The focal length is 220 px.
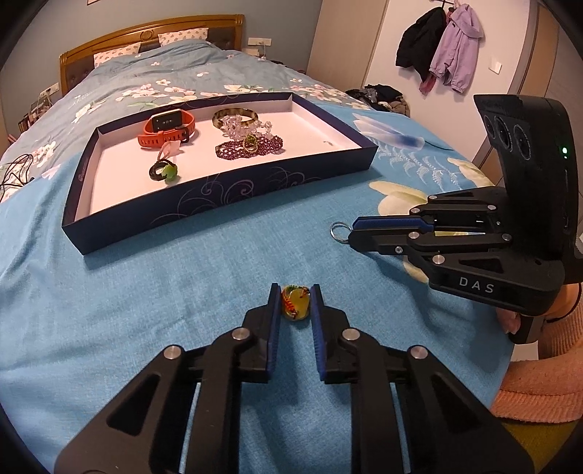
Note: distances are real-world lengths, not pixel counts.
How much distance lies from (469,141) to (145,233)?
66.96 inches

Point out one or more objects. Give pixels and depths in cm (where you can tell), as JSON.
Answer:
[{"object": "blue floral bedspread", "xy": [181, 255], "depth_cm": 13.3}, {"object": "orange watch", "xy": [166, 128]}, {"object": "navy swirl-patterned tray", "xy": [225, 189], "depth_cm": 15.4}]

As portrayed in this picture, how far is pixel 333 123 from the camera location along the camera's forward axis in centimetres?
26.3

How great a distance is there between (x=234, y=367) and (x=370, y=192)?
19.7 cm

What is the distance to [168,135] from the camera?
19.6 cm

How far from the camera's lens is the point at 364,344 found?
71mm

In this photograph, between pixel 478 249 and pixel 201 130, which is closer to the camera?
pixel 478 249

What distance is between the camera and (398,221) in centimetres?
14.2

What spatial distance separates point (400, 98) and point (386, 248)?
1766 millimetres

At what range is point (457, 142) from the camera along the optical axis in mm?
1149

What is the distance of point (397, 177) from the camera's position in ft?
0.807

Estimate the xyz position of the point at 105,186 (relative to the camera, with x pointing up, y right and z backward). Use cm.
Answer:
(4.6, -18.1, -15.5)

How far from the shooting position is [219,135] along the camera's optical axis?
233 millimetres

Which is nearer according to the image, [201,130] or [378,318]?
[378,318]

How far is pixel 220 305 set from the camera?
118 mm

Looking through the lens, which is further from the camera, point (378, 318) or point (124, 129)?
point (124, 129)

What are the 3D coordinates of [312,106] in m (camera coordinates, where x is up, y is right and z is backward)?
(0.183, 0.025, -0.283)

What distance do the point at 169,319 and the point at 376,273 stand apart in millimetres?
138
